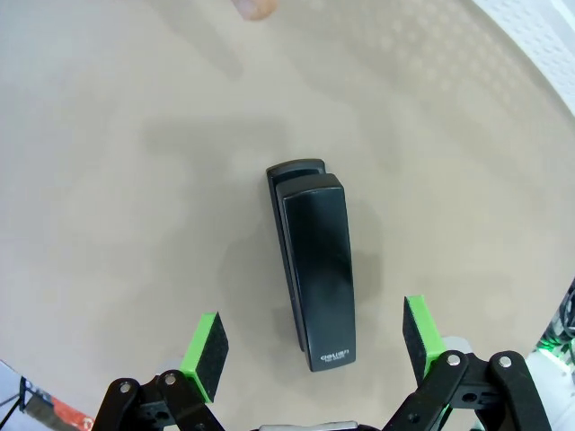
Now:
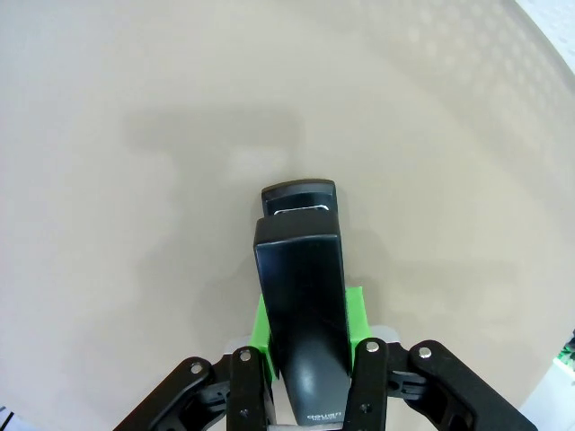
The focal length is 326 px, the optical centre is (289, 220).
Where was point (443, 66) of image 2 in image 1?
[412, 69]
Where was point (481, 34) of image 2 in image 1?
[447, 40]
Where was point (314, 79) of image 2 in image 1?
[304, 82]
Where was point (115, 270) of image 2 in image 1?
[140, 238]
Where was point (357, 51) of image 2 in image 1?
[339, 59]
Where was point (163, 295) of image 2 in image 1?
[181, 259]
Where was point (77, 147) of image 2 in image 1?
[113, 136]
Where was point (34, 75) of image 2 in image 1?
[74, 76]
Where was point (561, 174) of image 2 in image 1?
[529, 161]
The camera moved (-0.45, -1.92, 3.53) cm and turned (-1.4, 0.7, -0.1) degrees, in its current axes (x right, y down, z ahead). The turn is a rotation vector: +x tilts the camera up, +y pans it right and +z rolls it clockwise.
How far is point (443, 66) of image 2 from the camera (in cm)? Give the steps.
In image 1: (412, 69)
Lens distortion: too large to triangulate
Estimated depth ≈ 14.4 cm
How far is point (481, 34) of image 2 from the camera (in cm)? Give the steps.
In image 1: (447, 40)
Lens distortion: too large to triangulate
Estimated depth ≈ 14.2 cm
